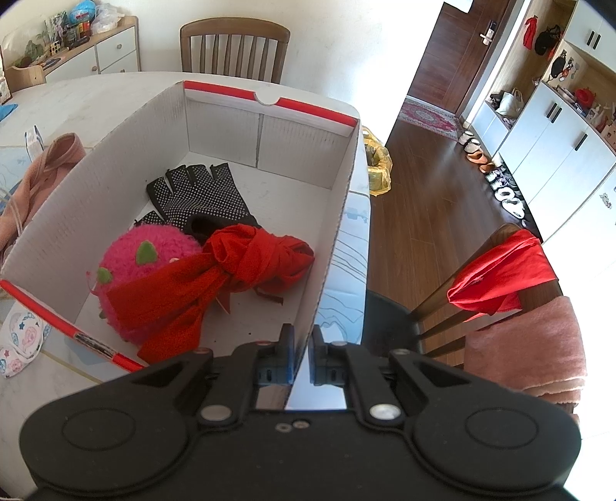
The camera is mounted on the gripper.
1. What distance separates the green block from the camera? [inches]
I don't see a green block.
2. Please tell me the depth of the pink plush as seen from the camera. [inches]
6.8 inches
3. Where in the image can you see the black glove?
(x=204, y=197)
